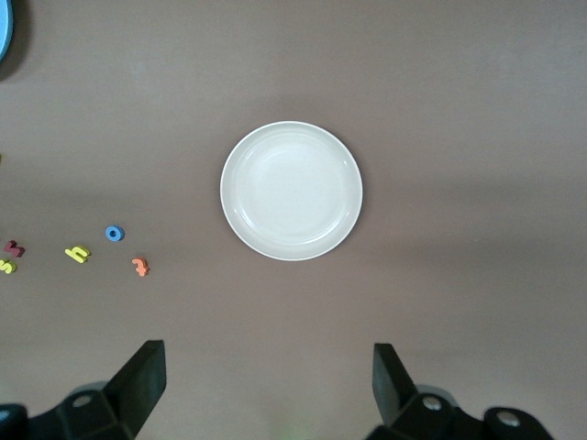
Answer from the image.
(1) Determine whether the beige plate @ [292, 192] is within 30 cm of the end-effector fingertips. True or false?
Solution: False
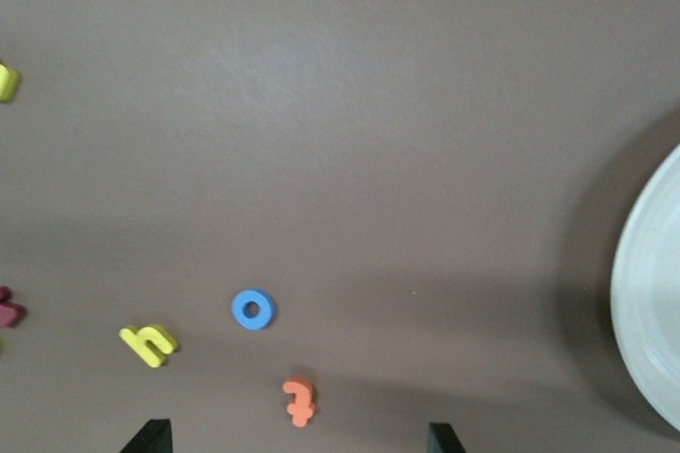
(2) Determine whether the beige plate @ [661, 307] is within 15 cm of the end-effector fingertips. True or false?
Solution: False
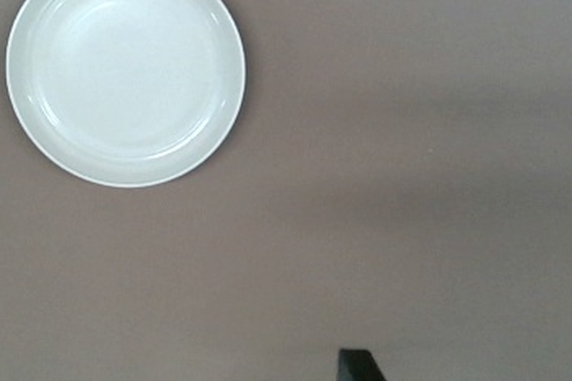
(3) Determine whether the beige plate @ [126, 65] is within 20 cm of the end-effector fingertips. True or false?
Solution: False
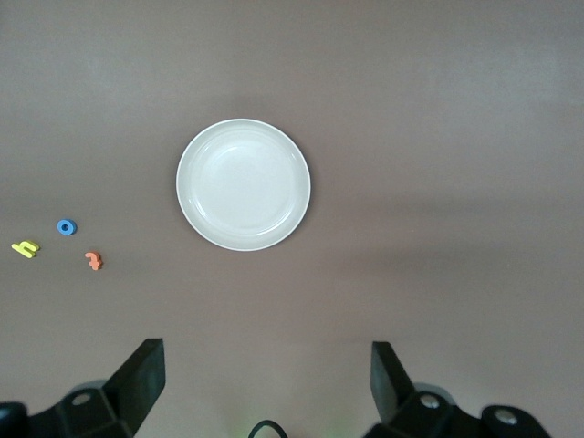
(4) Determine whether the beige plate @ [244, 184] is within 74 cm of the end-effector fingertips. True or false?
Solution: True
